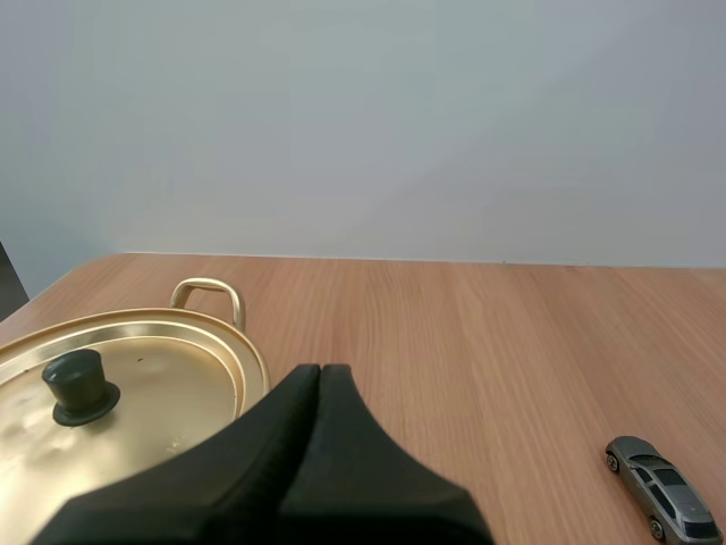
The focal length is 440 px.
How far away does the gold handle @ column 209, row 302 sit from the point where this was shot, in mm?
422

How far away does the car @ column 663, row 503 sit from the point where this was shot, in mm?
226

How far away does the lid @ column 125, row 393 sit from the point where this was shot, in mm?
223

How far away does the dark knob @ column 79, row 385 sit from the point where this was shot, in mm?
196

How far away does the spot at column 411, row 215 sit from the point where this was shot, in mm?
481

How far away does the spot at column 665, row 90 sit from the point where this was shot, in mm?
408

